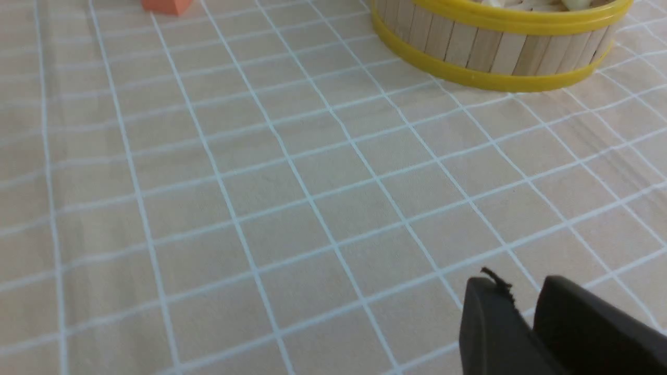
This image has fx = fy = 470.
* **the surface at (70,187) z-depth:** 0.294 m
* **the surface at (105,167) depth (from camera):** 0.307 m
* **lens-to-surface at (200,59) distance:** 0.392 m
* **the surface at (568,98) depth from viewpoint:** 0.380 m
* **further back: the surface at (331,214) or the surface at (66,294):** the surface at (331,214)
* **the surface at (234,15) depth estimate:** 0.439 m
* **the surface at (568,98) distance from the surface at (200,59):** 0.301 m
